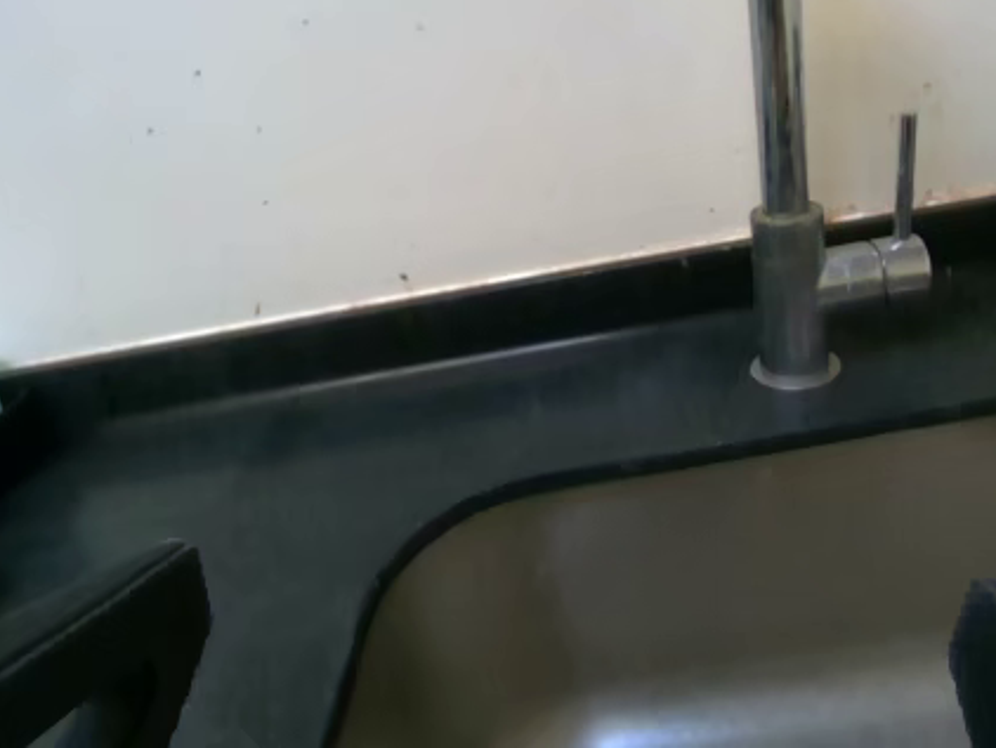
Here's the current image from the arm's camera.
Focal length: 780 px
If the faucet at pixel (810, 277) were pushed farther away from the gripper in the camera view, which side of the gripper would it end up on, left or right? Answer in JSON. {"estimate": "right"}
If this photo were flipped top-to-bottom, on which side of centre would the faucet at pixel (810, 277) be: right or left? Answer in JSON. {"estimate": "right"}
